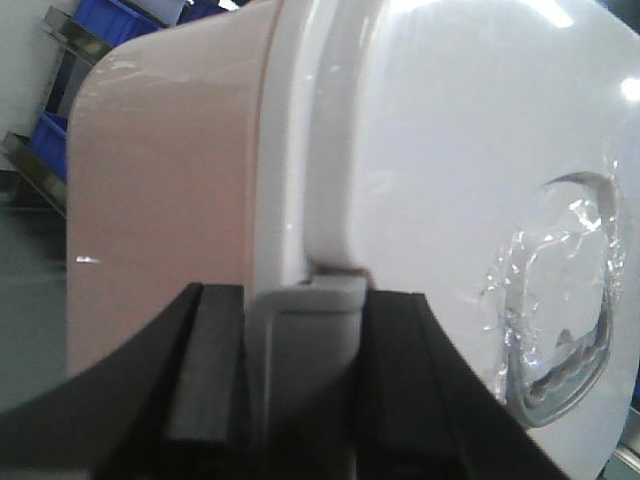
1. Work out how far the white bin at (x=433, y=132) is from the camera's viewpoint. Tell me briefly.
It's about 0.135 metres away.
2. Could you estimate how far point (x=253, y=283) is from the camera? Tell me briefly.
Its depth is about 0.115 metres.
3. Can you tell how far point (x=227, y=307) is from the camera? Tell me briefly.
Depth: 0.104 metres.
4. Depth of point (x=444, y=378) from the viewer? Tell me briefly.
It's about 0.085 metres away.
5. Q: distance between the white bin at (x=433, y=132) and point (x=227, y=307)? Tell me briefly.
roughly 0.066 metres
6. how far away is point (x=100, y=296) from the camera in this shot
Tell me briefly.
The camera is 0.214 metres from point (x=100, y=296).
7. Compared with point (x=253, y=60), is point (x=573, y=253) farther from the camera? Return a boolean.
True
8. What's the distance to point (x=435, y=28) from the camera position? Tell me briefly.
Somewhere near 0.128 metres.
